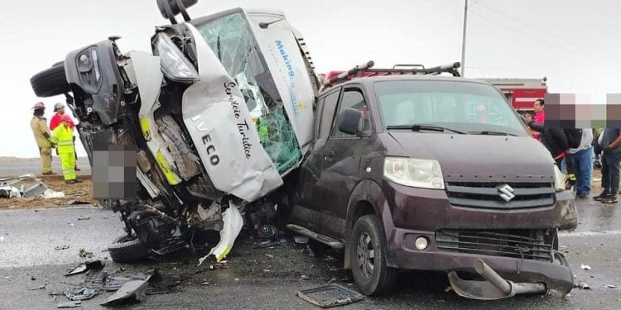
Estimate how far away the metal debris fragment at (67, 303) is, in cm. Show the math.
Edge pixels: (56, 304), (81, 303)
True size ≈ 20.5 cm
Size in pixels = √((81 - 56)² + (304 - 303)²) = 25 px
Focal length ≈ 510 px
Distance = focal length · true size / size in pixels = 510 · 20.5 / 25 = 418.2 cm
